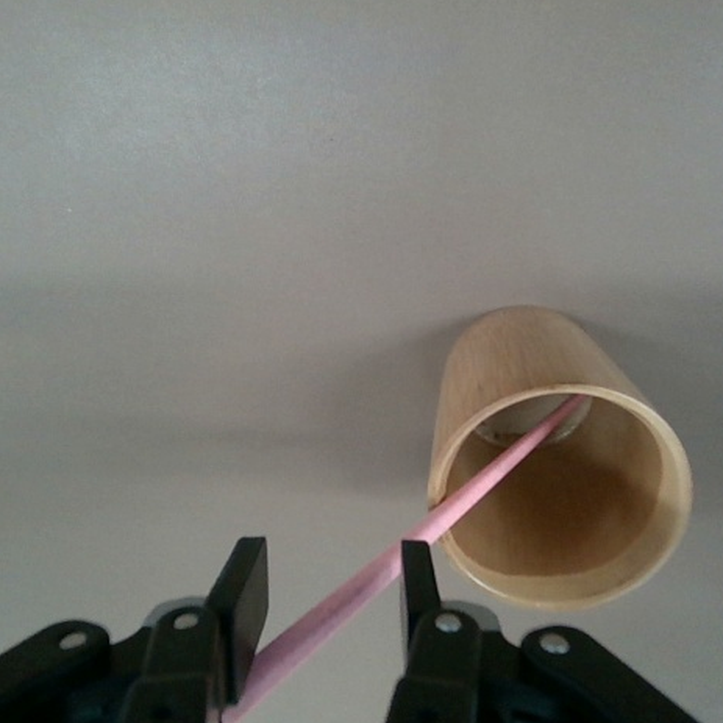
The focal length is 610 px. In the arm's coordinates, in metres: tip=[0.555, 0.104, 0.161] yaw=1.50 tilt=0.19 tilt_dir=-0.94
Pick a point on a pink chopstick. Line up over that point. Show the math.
Pink chopstick: at (306, 634)
Going straight down, the gripper lands at: (335, 575)
Error right in the picture ≈ -0.004 m
Error up in the picture ≈ -0.004 m
Picture right, in the arm's axes = (cos(yaw), sin(yaw)) = (cos(1.50), sin(1.50)) = (0.071, 0.997)
Picture up, in the arm's axes = (-sin(yaw), cos(yaw)) = (-0.997, 0.071)
Move = error right × picture right + error up × picture up = -0.004 × (0.071, 0.997) + (-0.004) × (-0.997, 0.071) = (0.004, -0.004) m
Target = tip + move = (0.555, 0.104) + (0.004, -0.004) = (0.559, 0.100) m
Length of the move = √(0.004² + (-0.004)²) = 0.006 m
Already lined up (within 0.02 m)? 0.006 < 0.02, so yes
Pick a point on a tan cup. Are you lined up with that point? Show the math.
Tan cup: at (592, 512)
Going straight down, the gripper lands at: (335, 575)
Error right in the picture ≈ 0.085 m
Error up in the picture ≈ -0.019 m, ignoring height (the point only appears above the landing spot because of the viewpoint)
Picture right, in the arm's axes = (cos(yaw), sin(yaw)) = (cos(1.50), sin(1.50)) = (0.071, 0.997)
Picture up, in the arm's axes = (-sin(yaw), cos(yaw)) = (-0.997, 0.071)
Move = error right × picture right + error up × picture up = 0.085 × (0.071, 0.997) + (-0.019) × (-0.997, 0.071) = (0.025, 0.083) m
Target = tip + move = (0.555, 0.104) + (0.025, 0.083) = (0.580, 0.187) m
Length of the move = √(0.025² + 0.083²) = 0.087 m
Lined up (within 0.02 m)? 0.087 ≥ 0.02, so no
